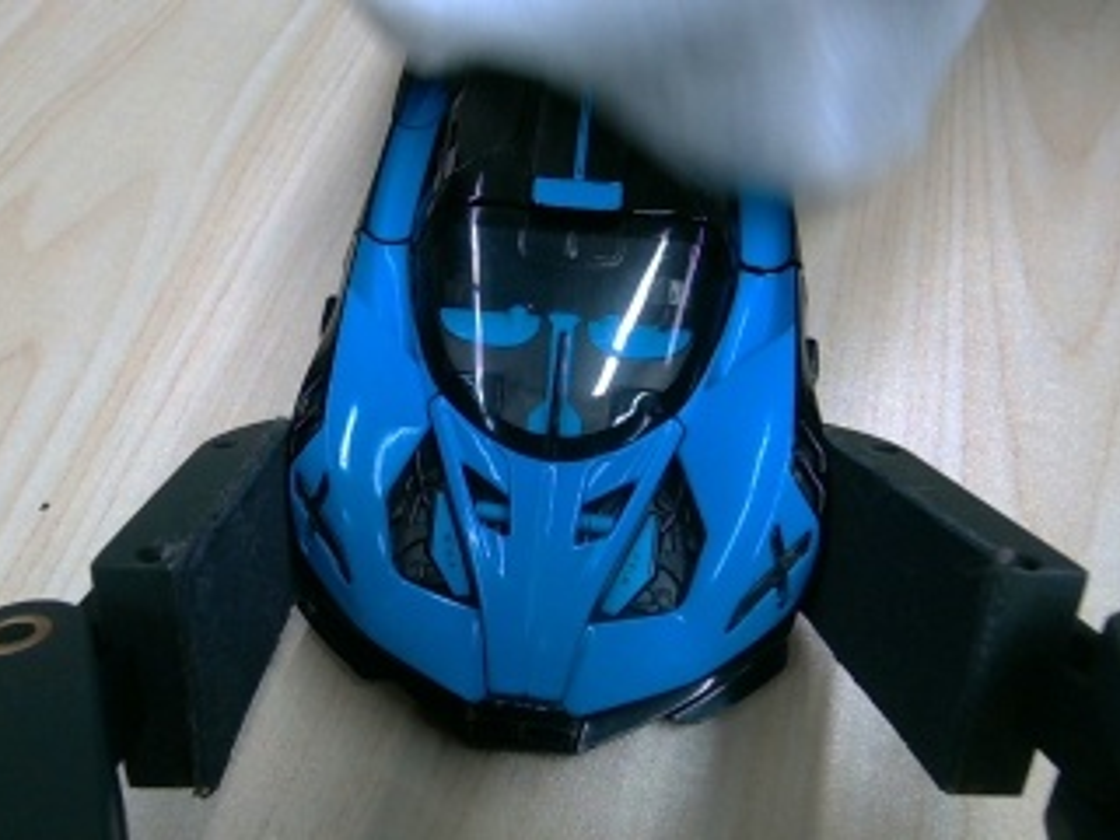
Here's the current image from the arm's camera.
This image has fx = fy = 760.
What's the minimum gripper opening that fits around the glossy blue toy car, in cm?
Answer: ~6.0 centimeters.
